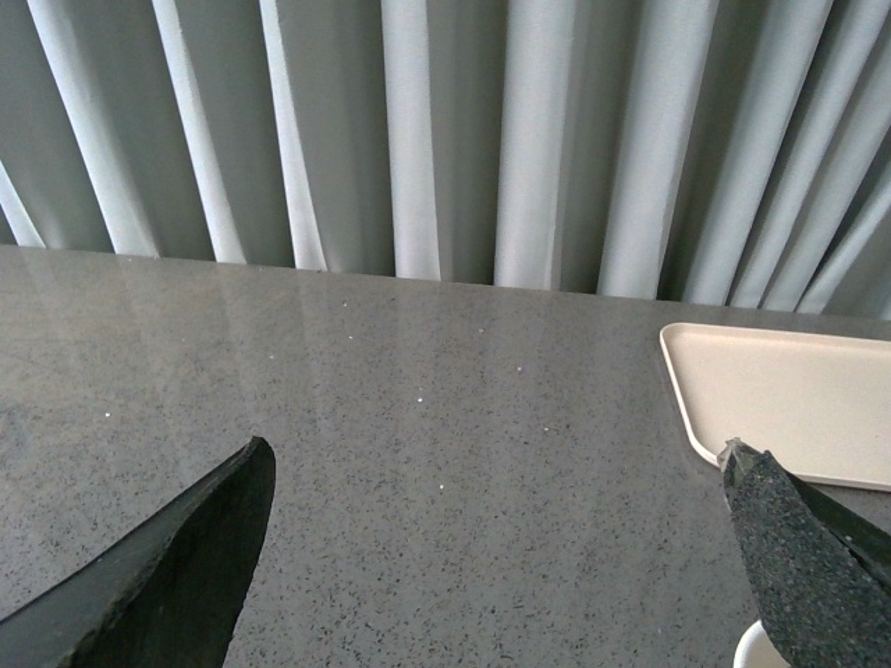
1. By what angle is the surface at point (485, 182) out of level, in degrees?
About 85 degrees.
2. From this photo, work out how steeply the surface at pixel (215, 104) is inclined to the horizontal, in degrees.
About 84 degrees.
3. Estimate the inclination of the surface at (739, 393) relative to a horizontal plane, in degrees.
About 0 degrees.
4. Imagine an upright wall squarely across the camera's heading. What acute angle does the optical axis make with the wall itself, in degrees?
About 59 degrees.
